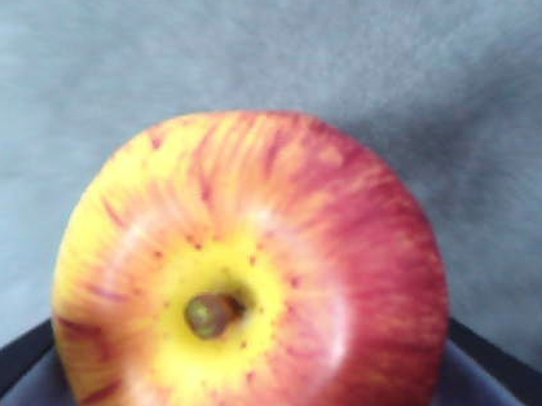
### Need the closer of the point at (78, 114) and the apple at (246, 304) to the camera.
apple at (246, 304)

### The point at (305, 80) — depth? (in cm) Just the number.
16.5

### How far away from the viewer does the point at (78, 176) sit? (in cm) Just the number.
17.0

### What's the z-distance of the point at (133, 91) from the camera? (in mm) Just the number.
169

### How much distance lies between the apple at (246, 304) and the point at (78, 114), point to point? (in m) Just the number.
0.104

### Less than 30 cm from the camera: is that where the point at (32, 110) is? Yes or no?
yes

